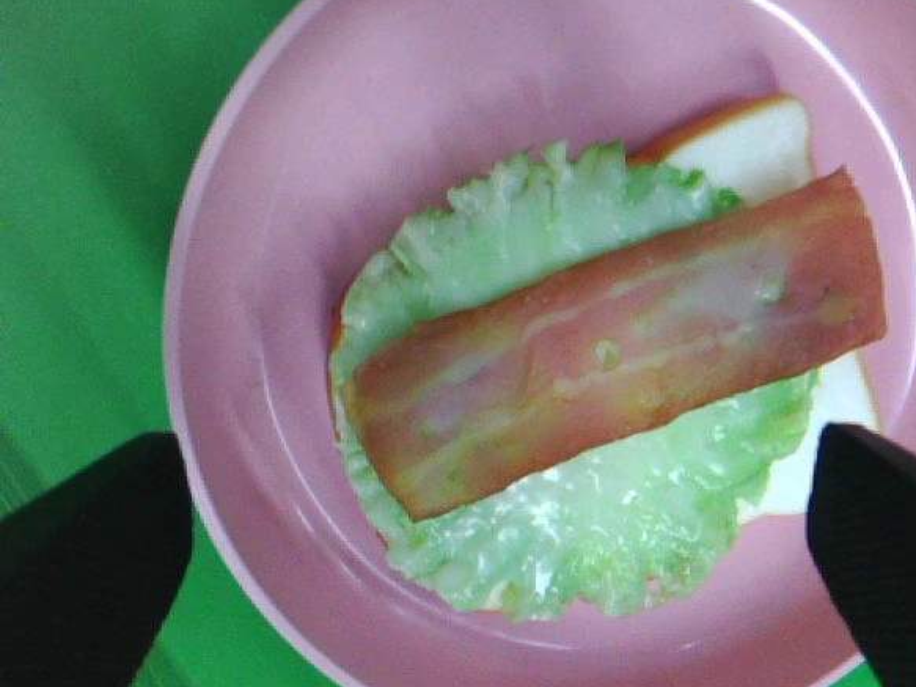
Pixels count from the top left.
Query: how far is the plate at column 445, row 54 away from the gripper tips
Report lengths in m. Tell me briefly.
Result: Distance from the fingertips to the plate: 0.105 m.
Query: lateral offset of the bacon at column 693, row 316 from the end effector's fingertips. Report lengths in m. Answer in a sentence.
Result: Taken left-right from the claw, the bacon is located 0.044 m right.
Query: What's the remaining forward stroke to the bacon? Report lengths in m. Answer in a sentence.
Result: Along the gripper's pointing direction, the bacon lies ahead of the fingertips by 0.055 m.
